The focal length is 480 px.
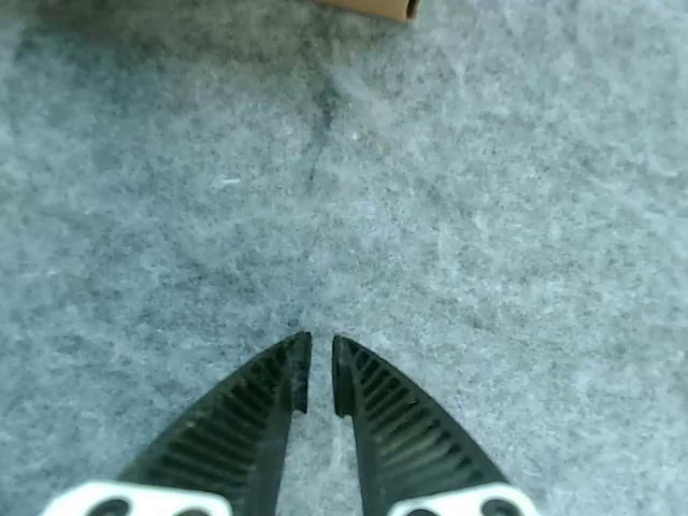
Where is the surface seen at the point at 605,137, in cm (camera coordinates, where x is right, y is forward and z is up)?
(7.6, 14.8, 3.7)

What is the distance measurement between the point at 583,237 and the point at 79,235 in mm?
143

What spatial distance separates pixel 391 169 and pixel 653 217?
80mm

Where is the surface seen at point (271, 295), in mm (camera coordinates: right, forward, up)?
(-24, 135, -10)

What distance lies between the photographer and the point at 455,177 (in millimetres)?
143

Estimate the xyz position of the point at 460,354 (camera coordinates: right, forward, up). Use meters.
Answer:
(0.030, 0.137, -0.027)

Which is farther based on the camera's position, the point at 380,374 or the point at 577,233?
the point at 577,233

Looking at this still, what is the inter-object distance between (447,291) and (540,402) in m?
0.040

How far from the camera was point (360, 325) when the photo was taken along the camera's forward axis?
0.136m

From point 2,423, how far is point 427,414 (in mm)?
111

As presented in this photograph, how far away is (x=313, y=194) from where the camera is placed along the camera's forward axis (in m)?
0.139

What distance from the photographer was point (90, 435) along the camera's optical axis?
127mm

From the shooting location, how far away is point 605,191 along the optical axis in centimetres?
14.6

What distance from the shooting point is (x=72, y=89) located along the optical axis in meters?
0.138

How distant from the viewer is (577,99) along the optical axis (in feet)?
0.487

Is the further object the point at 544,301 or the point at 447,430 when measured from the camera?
the point at 544,301

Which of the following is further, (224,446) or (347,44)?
(347,44)

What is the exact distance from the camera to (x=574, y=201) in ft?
0.474

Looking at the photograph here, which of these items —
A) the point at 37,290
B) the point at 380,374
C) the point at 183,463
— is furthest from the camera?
the point at 37,290

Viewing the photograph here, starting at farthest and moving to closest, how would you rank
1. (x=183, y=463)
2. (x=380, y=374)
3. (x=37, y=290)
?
(x=37, y=290)
(x=380, y=374)
(x=183, y=463)

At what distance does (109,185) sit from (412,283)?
0.292 ft

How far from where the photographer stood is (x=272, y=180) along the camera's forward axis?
0.139 meters

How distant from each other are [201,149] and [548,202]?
102 mm
